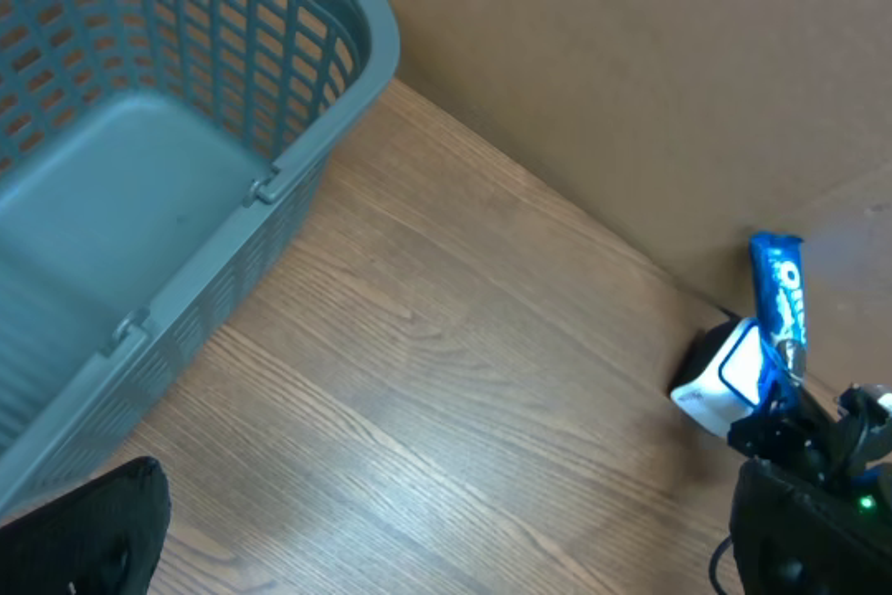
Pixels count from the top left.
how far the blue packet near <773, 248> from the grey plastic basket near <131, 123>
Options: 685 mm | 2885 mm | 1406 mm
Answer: 685 mm
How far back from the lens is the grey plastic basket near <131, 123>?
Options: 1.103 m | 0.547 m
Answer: 0.547 m
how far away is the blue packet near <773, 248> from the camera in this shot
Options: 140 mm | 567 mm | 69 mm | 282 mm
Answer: 567 mm
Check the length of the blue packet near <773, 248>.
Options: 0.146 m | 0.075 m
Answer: 0.146 m
